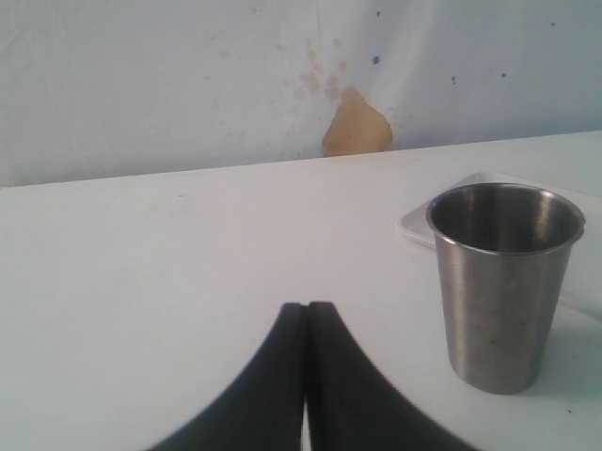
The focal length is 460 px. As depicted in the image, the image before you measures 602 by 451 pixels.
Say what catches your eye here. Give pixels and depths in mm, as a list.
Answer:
- shiny steel tumbler [503, 283]: 266 mm

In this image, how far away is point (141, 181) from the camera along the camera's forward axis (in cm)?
75.5

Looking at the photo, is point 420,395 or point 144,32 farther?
point 144,32

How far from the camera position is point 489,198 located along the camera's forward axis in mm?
320

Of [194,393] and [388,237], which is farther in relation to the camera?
[388,237]

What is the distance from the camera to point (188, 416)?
336mm

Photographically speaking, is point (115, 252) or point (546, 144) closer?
point (115, 252)

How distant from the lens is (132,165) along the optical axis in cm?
82.5

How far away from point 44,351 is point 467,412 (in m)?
0.356

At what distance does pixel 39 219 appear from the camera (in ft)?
2.223

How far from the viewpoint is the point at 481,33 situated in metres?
0.678

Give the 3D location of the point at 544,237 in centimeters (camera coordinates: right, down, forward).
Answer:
(15.9, 2.1, 30.3)

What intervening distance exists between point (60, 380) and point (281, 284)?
0.205 meters

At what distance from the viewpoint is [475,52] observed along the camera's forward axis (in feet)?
2.269

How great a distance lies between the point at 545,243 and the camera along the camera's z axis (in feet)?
0.992

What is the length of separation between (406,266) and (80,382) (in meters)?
0.307

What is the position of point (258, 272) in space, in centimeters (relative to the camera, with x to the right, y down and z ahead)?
(-4.3, 7.1, 48.5)

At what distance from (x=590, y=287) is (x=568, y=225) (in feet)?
0.479
